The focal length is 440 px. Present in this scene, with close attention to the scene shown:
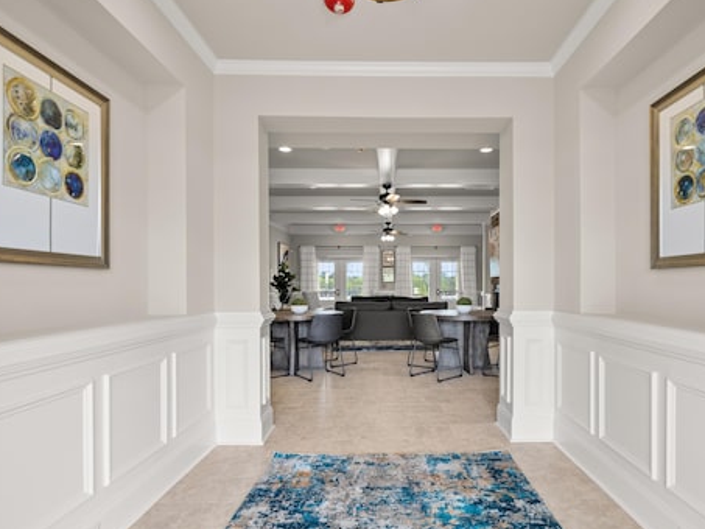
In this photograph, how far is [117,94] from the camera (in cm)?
272

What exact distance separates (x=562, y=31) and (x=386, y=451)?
9.90ft

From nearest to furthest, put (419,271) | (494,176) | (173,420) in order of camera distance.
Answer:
(173,420) < (494,176) < (419,271)

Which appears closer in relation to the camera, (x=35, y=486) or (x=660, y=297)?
(x=35, y=486)

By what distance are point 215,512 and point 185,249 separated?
1533 millimetres

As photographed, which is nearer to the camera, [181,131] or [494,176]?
[181,131]

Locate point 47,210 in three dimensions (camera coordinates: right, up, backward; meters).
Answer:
(-1.30, 0.22, -2.08)

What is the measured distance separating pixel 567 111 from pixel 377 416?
9.44 ft

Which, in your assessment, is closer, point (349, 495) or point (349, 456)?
point (349, 495)

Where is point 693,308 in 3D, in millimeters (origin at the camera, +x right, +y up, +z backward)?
(1652, -214, -1966)

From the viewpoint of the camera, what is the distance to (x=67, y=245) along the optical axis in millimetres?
2201

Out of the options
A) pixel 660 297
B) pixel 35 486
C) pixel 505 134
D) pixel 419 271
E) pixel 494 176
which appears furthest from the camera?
pixel 419 271

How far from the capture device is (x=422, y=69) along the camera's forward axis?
322 cm

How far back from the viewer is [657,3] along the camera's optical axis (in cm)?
194

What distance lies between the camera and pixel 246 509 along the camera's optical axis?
7.59 feet

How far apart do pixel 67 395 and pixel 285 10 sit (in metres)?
2.29

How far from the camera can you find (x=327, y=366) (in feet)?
20.9

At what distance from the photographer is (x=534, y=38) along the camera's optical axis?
284cm

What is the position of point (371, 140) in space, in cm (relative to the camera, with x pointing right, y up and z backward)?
(18, 105, -385)

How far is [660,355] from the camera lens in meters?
1.88

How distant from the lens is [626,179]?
2.64 metres

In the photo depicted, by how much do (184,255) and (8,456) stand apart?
4.89 feet

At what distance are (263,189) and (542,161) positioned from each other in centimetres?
211
